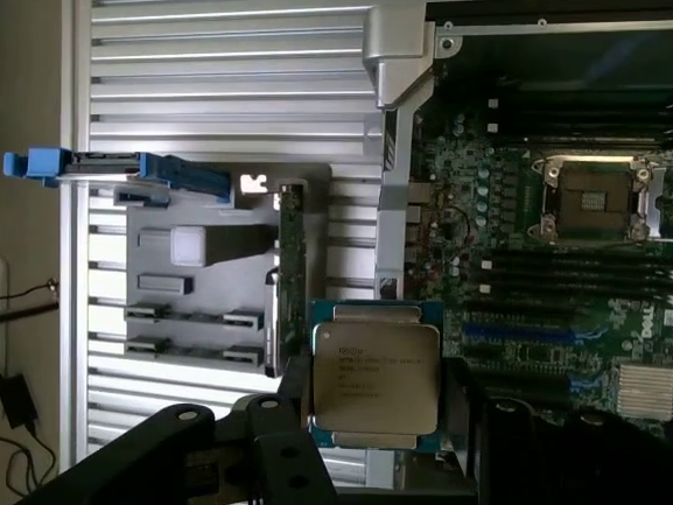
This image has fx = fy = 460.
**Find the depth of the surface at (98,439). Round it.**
Roughly 52 centimetres.

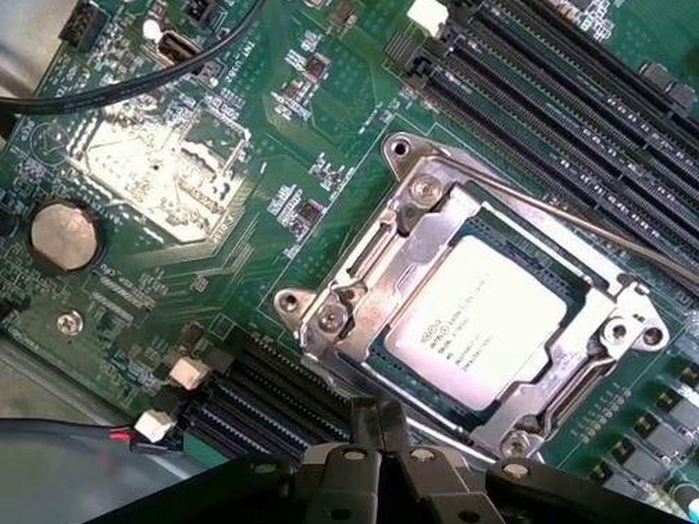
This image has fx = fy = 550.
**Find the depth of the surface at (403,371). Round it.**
Roughly 17 centimetres.

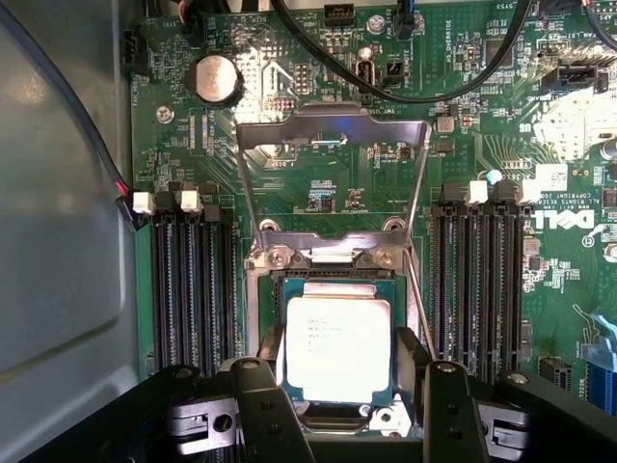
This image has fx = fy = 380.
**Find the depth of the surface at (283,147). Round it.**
Roughly 17 centimetres.

